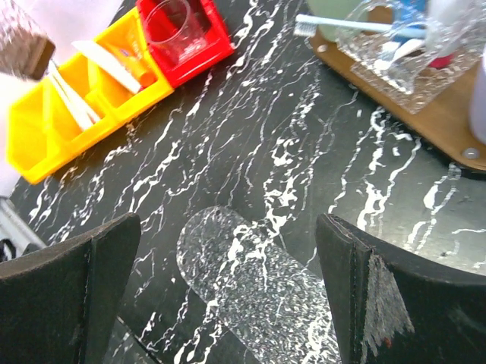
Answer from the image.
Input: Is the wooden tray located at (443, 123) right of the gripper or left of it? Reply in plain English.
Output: To bring the tool in line with the wooden tray, nudge it right.
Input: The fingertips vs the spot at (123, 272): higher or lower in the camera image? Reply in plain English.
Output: In the camera image, the fingertips appear higher than the spot at (123, 272).
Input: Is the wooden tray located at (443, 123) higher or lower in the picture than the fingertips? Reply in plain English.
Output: The wooden tray located at (443, 123) is higher in the picture.
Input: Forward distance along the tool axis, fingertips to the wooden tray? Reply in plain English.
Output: The approach-axis offset between the TCP and the wooden tray is 160 millimeters.
